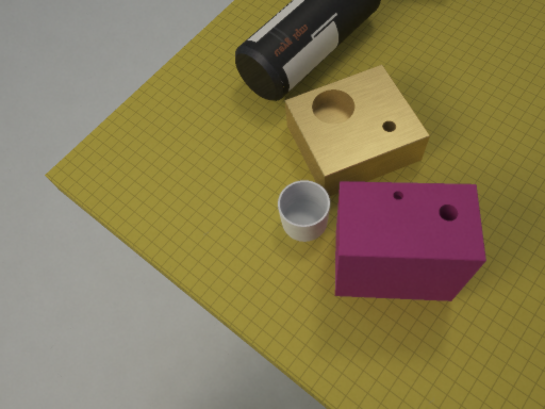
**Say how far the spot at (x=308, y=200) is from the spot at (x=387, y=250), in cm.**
11.2 cm

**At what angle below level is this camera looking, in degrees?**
63 deg

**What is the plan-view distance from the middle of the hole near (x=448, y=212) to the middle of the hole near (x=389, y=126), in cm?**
9.3 cm

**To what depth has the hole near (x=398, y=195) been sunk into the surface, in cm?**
0.5 cm

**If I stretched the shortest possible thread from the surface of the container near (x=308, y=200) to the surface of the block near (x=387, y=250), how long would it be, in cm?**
0.7 cm

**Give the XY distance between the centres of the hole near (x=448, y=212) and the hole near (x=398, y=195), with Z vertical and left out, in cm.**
2.9 cm

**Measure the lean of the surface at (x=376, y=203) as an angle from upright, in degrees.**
90 deg

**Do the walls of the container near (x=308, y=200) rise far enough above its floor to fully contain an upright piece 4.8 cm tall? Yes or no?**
no

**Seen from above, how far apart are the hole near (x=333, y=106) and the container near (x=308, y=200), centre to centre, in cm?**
8.2 cm

